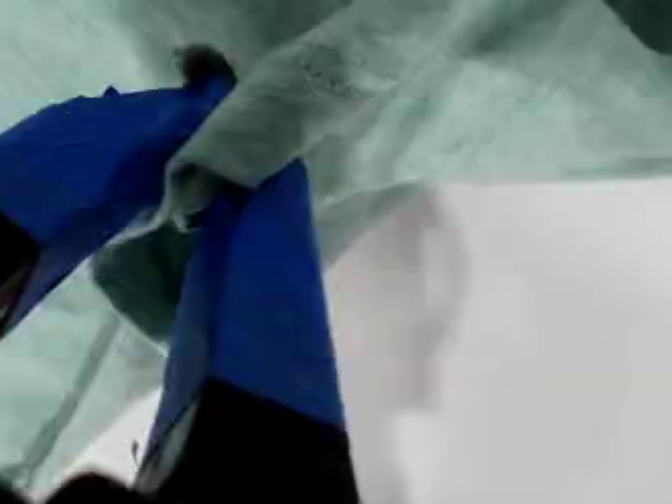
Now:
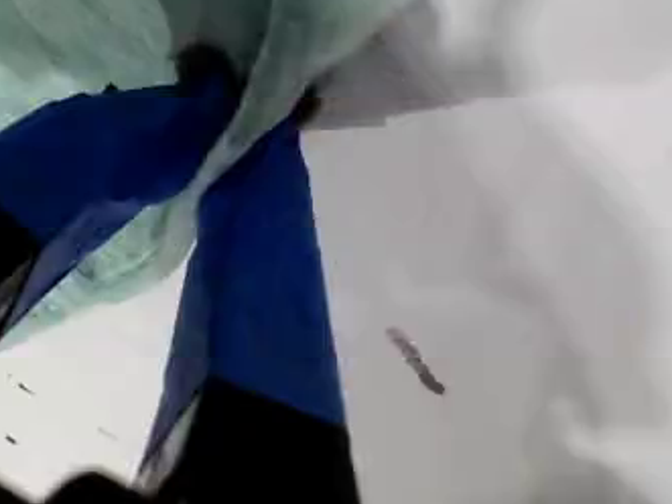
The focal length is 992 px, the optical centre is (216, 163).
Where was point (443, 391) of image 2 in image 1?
hidden
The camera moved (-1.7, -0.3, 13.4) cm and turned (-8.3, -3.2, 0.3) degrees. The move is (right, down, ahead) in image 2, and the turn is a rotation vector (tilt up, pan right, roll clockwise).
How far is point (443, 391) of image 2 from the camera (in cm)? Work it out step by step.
In image 1: hidden, so can't triangulate
Depth ≈ 17.6 cm
